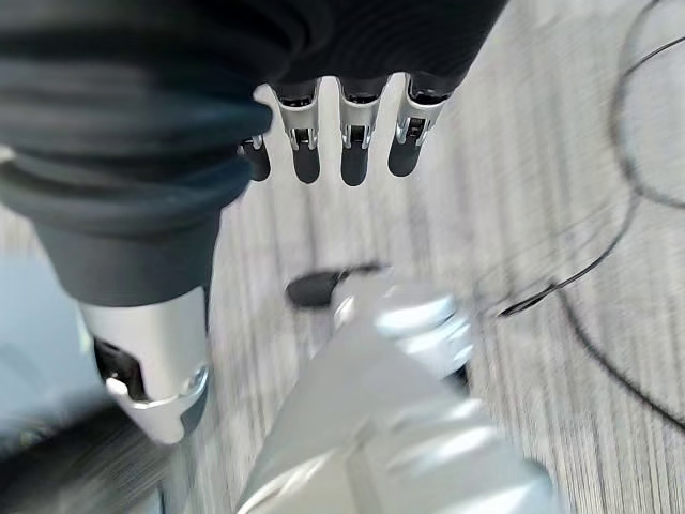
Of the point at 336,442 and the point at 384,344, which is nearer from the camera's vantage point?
the point at 336,442

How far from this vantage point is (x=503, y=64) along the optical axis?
0.54m

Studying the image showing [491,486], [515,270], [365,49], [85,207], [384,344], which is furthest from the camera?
[515,270]

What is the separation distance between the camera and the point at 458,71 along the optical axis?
0.09 meters

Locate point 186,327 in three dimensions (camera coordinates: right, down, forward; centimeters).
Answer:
(-2.7, 1.0, 6.5)

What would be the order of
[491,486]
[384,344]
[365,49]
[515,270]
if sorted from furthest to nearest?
[515,270] > [384,344] > [491,486] > [365,49]

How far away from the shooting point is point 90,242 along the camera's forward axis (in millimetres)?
49

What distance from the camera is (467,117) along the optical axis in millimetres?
556

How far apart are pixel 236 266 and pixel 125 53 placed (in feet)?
1.99

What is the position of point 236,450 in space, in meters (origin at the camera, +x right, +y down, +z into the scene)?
(-0.166, 0.328, 0.626)

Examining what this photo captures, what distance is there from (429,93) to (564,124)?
21.81 inches

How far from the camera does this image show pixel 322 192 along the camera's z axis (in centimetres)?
59.8

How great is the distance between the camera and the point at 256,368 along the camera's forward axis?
0.62 m

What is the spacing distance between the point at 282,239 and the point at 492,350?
0.41 meters

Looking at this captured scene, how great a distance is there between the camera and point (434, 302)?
318mm

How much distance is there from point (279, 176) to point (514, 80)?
0.41 meters

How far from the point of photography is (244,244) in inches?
24.60

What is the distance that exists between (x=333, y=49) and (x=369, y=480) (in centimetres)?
13.8

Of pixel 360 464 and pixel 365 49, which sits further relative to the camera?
pixel 360 464

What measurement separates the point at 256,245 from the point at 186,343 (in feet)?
1.86

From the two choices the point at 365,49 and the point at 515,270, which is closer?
the point at 365,49

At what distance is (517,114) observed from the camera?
0.54 meters

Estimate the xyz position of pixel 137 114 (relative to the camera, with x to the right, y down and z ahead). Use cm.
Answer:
(-2.4, -2.0, 4.3)
